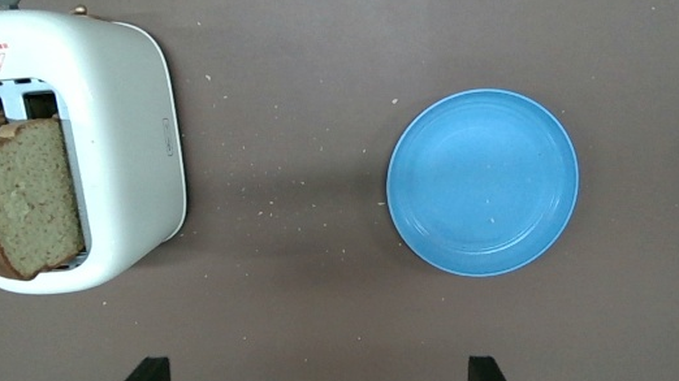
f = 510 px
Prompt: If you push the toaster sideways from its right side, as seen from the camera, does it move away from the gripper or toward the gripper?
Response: away from the gripper

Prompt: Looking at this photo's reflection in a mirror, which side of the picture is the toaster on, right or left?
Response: right

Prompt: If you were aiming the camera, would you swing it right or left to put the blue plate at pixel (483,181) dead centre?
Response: right

